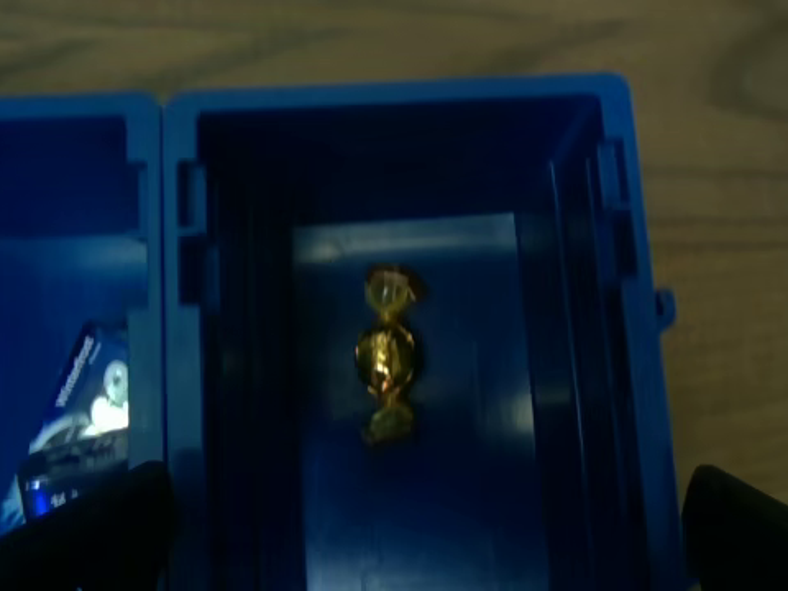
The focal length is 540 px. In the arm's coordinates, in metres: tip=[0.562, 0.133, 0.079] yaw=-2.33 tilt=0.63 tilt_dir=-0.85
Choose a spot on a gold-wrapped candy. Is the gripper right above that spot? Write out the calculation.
Gold-wrapped candy: at (389, 361)
Where the gripper would land: (419, 424)
Offset right in the image ≈ -0.009 m
Offset up in the image ≈ 0.020 m
Image right, in the arm's axes = (cos(yaw), sin(yaw)) = (cos(-2.33), sin(-2.33)) = (-0.688, -0.725)
Image up, in the arm's axes = (-sin(yaw), cos(yaw)) = (0.725, -0.688)
Move = offset right × image right + offset up × image up = -0.009 × (-0.688, -0.725) + 0.020 × (0.725, -0.688) = (0.021, -0.007) m
Target = tip + move = (0.562, 0.133) + (0.021, -0.007) = (0.583, 0.126) m
Distance to move = √(0.021² + (-0.007)²) = 0.022 m
Lined up (within 0.02 m)? 0.022 ≥ 0.02, so no
